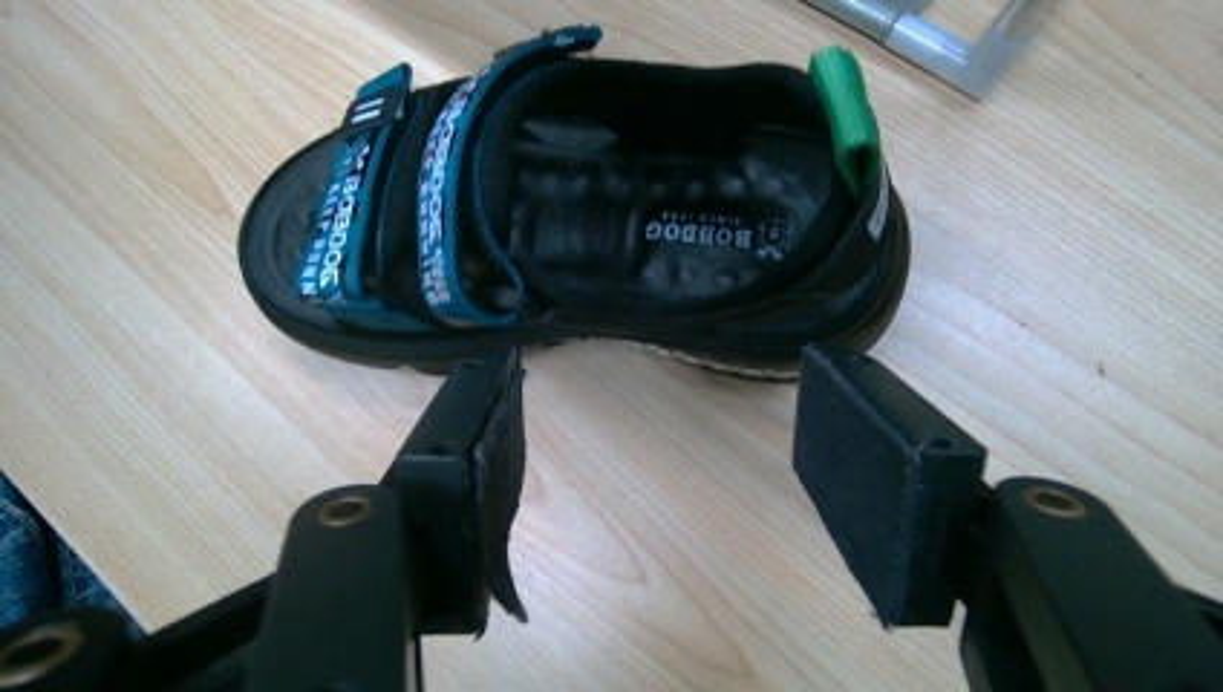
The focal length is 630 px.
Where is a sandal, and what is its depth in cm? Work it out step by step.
Location: (563, 197)
Endpoints: (258, 194), (901, 205)
Apparent size = √((901 - 258)² + (205 - 194)²) = 643 px
Actual size ≈ 18.0 cm
Distance from the camera = focal length × actual size / apparent size = 630 × 18.0 / 643 = 17.6 cm
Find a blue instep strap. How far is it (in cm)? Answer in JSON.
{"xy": [451, 136], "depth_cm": 12.1}
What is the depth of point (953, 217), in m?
0.192
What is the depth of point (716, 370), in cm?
18.9
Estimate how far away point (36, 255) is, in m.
0.236
